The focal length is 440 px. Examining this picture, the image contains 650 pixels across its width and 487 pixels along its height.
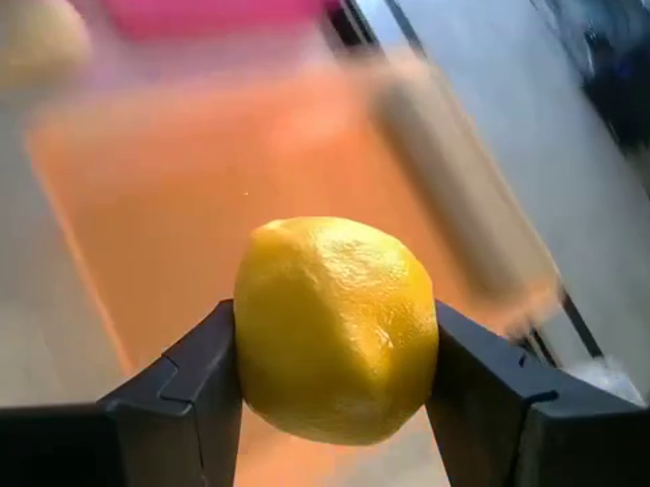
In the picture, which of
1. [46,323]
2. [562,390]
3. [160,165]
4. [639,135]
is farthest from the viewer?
[639,135]

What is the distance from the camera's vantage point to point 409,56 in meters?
0.304

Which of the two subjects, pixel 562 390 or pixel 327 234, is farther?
pixel 327 234

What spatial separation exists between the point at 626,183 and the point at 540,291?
7.913 ft

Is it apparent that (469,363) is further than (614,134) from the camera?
No

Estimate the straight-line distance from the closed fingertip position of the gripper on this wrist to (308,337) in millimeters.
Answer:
26

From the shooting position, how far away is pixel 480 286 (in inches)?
13.30

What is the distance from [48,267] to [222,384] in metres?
0.190

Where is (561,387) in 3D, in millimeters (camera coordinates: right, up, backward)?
(35, -21, -67)

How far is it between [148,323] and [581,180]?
2.279 m

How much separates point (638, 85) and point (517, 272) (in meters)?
2.529

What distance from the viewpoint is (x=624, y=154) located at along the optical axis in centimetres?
235.9

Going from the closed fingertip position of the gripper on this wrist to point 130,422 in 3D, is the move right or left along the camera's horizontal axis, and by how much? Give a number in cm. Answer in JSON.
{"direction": "left", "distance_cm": 2.2}

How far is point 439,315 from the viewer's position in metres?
0.095

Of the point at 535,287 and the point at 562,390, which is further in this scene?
the point at 535,287

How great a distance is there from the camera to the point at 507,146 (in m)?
1.918

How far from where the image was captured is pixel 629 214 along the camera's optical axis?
2173 millimetres

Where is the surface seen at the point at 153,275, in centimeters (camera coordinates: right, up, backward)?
(-9.5, -1.8, -23.8)

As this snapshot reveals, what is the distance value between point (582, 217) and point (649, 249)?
447mm

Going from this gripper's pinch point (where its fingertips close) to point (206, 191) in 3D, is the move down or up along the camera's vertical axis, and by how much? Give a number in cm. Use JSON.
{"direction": "up", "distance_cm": 5.1}

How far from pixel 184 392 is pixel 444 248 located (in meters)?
0.303

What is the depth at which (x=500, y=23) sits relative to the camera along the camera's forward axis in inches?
88.84

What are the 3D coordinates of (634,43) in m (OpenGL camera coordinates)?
(1.497, 0.970, -2.211)

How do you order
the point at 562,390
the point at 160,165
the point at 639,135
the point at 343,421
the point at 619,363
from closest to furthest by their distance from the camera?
the point at 562,390 → the point at 343,421 → the point at 160,165 → the point at 619,363 → the point at 639,135

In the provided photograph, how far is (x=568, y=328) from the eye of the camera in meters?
1.695

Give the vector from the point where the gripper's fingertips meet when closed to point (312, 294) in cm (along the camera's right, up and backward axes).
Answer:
(-0.7, 0.9, 2.4)

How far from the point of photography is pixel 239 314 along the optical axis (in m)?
0.090
